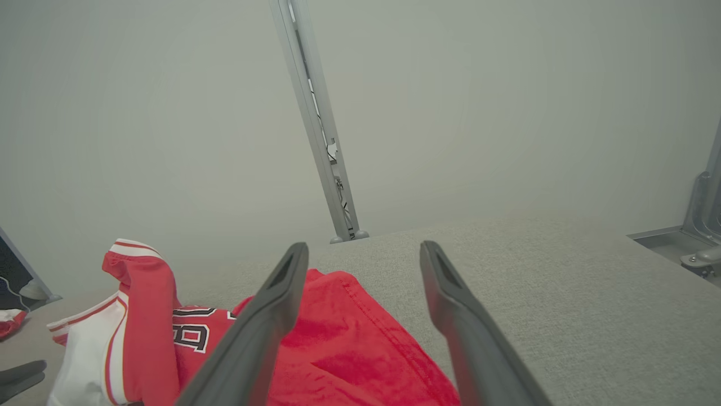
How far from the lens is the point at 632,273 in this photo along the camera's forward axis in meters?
0.265

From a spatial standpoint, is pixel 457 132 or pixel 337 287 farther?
pixel 457 132

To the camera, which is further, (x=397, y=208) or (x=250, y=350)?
(x=397, y=208)

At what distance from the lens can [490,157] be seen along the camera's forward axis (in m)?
0.674

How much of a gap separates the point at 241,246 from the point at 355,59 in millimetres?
553

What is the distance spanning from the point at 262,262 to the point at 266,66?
0.432 m

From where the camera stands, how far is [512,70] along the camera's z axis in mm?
595

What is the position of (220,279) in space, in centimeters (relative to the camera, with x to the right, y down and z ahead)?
(-21.3, 8.1, 42.1)

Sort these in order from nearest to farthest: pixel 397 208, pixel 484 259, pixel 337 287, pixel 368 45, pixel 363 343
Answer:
pixel 363 343 < pixel 337 287 < pixel 484 259 < pixel 368 45 < pixel 397 208

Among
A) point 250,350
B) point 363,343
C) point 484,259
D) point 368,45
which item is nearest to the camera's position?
point 250,350

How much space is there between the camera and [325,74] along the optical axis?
60.9 centimetres

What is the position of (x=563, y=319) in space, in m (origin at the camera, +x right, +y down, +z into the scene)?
(0.173, 0.079, 0.231)

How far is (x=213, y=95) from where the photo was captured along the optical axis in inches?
24.23

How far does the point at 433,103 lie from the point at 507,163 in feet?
0.781

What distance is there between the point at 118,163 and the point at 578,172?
1.151 metres

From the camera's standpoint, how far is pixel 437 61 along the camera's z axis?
59.2 cm

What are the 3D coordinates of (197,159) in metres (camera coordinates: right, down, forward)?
(-0.396, -0.163, 0.670)

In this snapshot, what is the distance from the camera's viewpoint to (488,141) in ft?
2.161

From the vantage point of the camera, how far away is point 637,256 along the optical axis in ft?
0.940

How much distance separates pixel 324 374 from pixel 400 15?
66.0 centimetres

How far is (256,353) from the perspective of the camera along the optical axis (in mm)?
64

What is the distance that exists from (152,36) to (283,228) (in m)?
0.504

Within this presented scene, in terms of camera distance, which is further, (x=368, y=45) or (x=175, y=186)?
(x=175, y=186)
